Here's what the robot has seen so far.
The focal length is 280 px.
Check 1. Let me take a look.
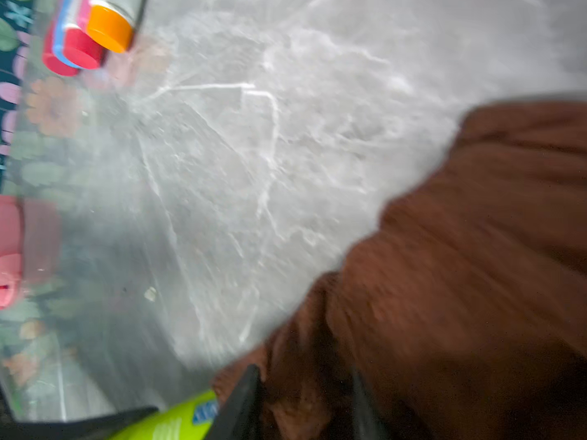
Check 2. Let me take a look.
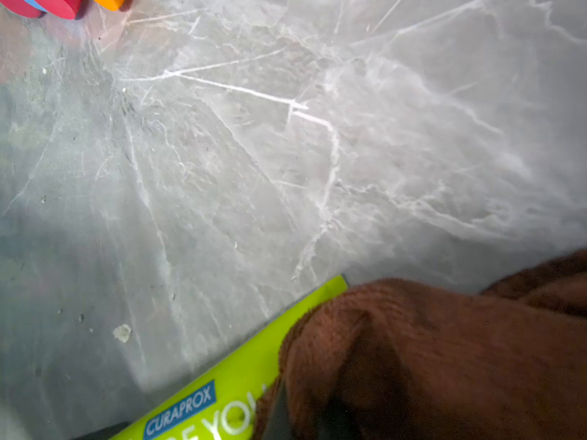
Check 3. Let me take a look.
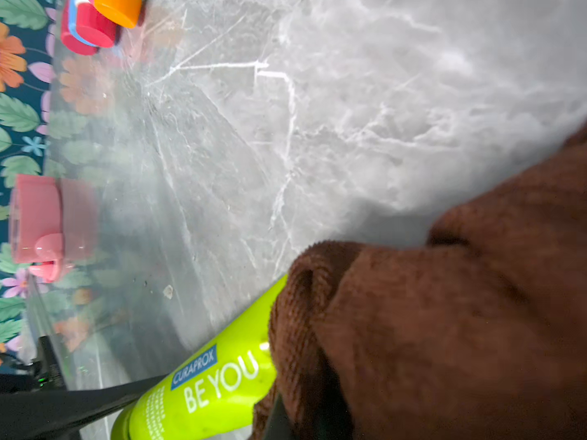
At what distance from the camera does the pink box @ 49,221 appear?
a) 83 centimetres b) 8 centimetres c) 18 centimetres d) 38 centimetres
d
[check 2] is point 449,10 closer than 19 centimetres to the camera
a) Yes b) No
a
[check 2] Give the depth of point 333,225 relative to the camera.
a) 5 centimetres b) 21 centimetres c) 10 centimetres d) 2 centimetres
c
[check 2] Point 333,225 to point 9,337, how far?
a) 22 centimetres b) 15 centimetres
a
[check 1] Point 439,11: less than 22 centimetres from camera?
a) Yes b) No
a
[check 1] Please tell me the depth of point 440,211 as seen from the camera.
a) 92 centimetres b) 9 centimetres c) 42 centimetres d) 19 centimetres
b
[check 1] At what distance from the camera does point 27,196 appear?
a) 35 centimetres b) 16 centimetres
a
